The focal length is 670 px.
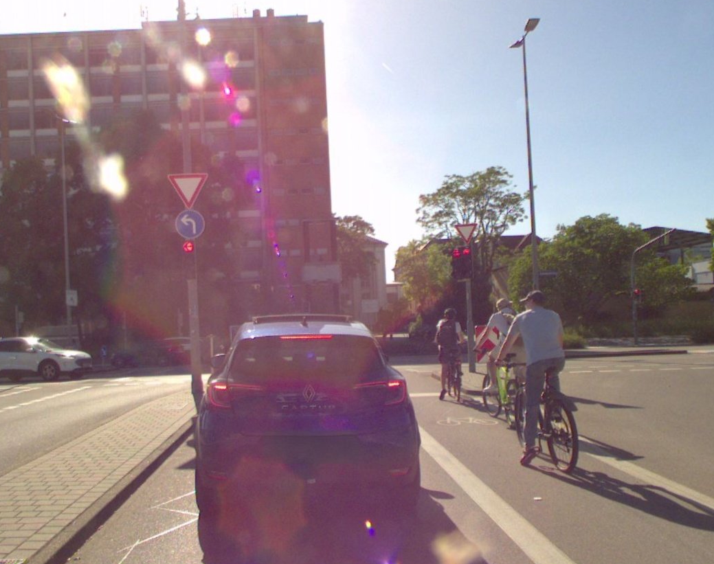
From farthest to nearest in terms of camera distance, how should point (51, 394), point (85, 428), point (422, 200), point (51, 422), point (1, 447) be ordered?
point (422, 200) > point (51, 394) > point (51, 422) > point (85, 428) > point (1, 447)

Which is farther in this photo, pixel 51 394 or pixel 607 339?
pixel 607 339

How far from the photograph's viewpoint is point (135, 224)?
49676 millimetres

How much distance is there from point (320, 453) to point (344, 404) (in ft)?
1.31

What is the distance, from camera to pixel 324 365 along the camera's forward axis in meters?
5.00

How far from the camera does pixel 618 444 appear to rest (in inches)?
320

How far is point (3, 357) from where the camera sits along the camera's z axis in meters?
23.1

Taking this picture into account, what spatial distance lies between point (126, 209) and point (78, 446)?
44.9m

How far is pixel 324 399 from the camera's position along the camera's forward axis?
4.90m

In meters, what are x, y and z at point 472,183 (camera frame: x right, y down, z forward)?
(11.45, -9.97, 71.45)

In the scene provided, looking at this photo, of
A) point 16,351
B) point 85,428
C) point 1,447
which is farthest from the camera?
point 16,351

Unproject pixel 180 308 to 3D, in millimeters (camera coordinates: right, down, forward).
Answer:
(-14313, 2105, 51750)

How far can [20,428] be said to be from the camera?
10.0m

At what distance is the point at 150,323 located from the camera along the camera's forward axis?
50529 millimetres

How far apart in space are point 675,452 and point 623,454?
2.09 ft

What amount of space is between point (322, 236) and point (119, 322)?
3301cm

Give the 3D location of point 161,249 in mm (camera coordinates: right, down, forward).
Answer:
(-16745, -2711, 54996)

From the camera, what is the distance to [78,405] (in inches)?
516

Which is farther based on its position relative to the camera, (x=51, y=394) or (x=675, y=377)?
(x=51, y=394)

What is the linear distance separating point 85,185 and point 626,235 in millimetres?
39450

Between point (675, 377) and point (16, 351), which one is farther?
point (16, 351)

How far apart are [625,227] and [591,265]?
15.6ft

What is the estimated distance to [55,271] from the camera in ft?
157
